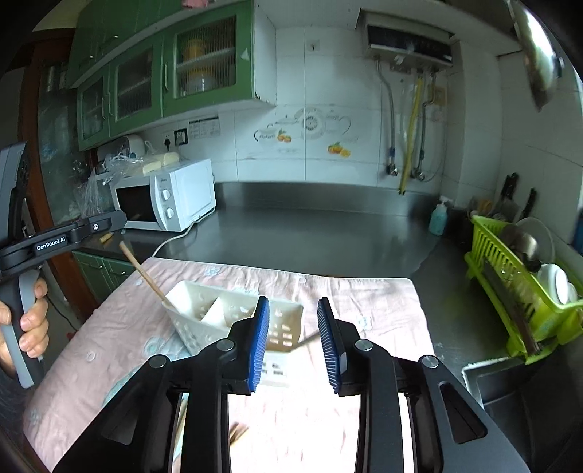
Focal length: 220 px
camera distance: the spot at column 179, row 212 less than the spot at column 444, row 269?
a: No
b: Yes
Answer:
a
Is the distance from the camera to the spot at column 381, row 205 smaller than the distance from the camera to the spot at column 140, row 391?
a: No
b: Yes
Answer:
a
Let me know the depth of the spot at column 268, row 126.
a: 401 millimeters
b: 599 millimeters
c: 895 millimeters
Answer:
c
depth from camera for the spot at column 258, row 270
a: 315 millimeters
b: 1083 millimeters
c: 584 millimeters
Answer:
c
